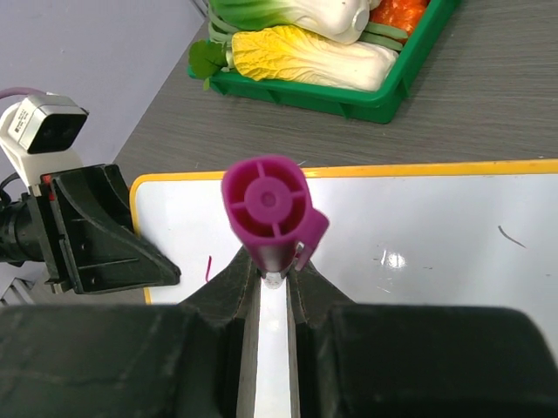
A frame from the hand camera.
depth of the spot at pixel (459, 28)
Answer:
Its depth is about 41.1 centimetres.
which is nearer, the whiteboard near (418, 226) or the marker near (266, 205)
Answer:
Going with the marker.
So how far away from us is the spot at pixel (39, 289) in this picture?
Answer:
It's 60.8 centimetres away.
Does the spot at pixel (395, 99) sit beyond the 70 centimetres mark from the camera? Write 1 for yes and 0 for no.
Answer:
0
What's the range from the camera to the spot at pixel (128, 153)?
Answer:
Looks like 66.4 centimetres.
